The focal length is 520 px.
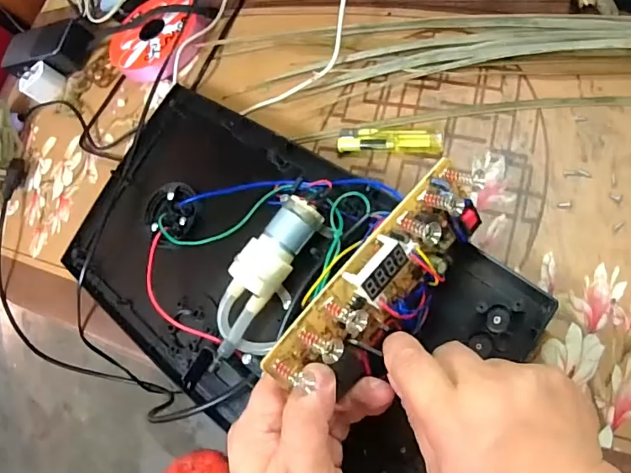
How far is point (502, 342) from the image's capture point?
0.293 m

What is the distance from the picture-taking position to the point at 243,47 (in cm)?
46.8

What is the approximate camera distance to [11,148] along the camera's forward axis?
0.545 metres

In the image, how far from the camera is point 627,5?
38.3 cm

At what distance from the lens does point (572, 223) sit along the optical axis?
0.327 meters

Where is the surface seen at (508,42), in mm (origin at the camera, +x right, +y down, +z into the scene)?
(147, -150, 357)

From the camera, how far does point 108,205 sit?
1.436 feet

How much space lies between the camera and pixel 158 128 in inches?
17.45

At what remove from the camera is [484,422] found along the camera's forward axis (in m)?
0.204

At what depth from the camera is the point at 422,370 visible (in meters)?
0.231
